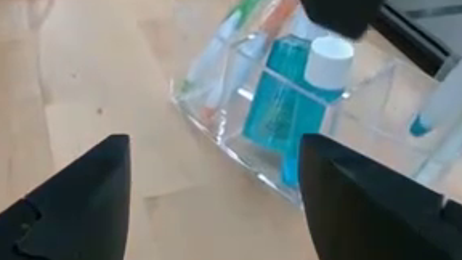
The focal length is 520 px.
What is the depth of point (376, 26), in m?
0.47
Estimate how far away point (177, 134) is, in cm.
35.0
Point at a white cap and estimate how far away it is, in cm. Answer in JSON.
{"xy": [328, 69], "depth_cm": 26.9}
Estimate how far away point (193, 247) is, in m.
0.28
